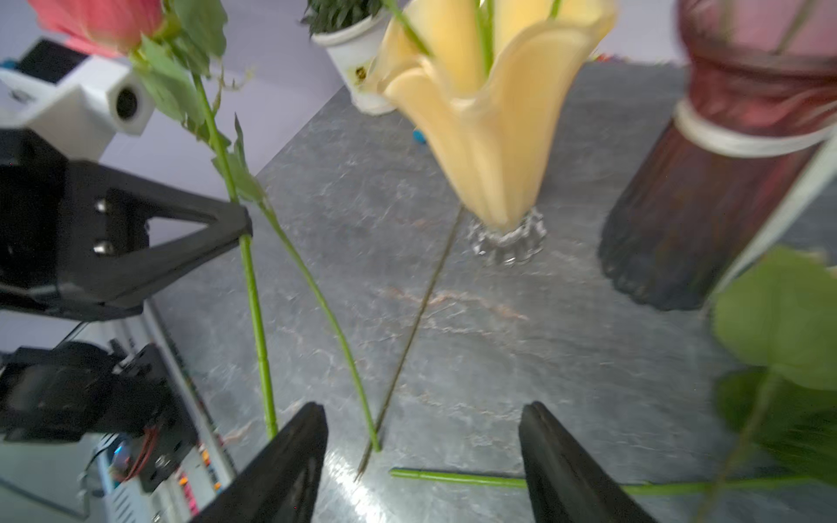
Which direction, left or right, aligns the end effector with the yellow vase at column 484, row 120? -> Right
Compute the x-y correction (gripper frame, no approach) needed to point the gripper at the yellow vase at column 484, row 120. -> 1.3 in to the right / 3.0 in up
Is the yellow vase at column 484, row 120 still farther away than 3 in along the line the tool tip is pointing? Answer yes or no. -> Yes
